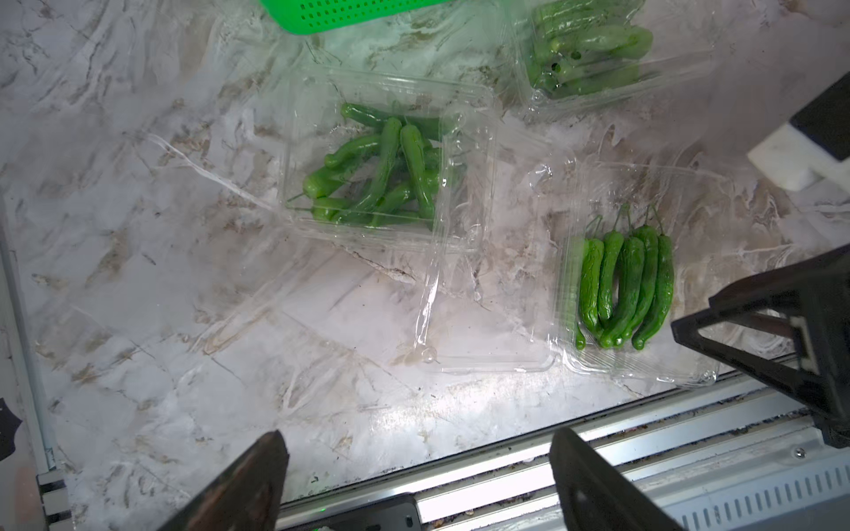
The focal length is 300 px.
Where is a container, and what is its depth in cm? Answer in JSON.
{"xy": [597, 50], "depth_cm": 27.4}
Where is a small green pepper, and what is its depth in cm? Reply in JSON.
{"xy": [364, 146], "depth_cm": 26.9}
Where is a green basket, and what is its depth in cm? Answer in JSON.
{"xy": [314, 21], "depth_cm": 27.7}
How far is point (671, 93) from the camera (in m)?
0.315
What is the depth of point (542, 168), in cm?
30.8
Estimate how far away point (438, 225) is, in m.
0.302
